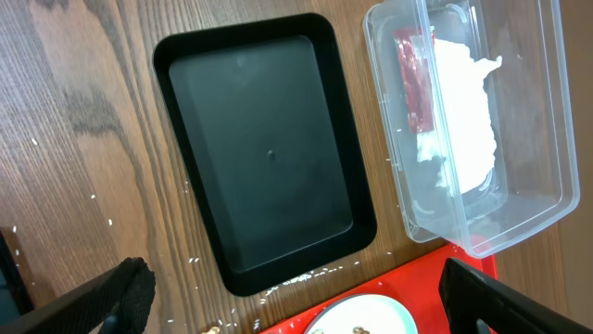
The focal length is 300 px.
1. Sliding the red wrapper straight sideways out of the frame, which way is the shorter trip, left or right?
Right
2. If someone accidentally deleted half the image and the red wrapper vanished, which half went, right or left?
Right
